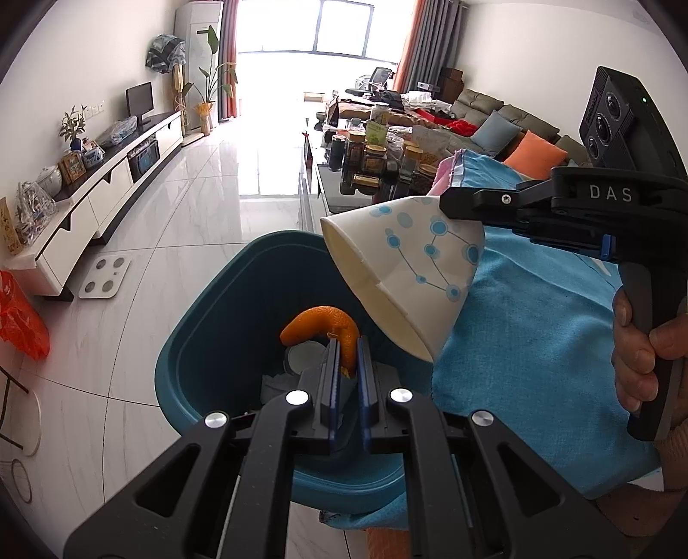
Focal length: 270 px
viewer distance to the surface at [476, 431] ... 6.1 cm.
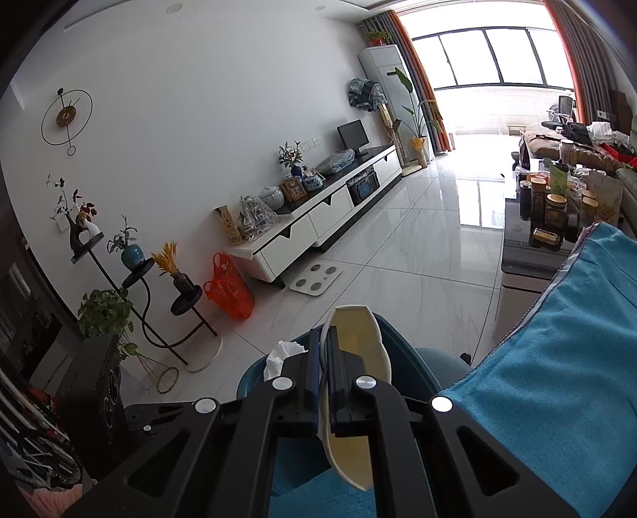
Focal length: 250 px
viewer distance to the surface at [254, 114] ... 161.3 cm.
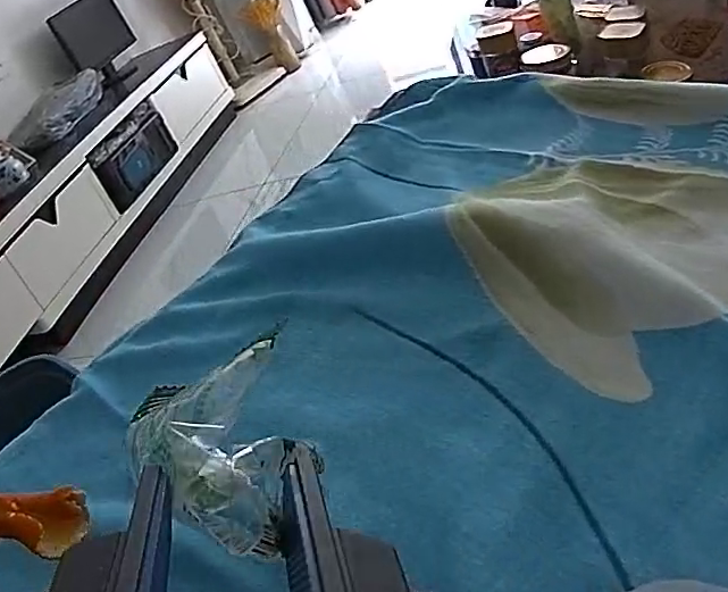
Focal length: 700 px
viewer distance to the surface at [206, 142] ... 277.1 cm.
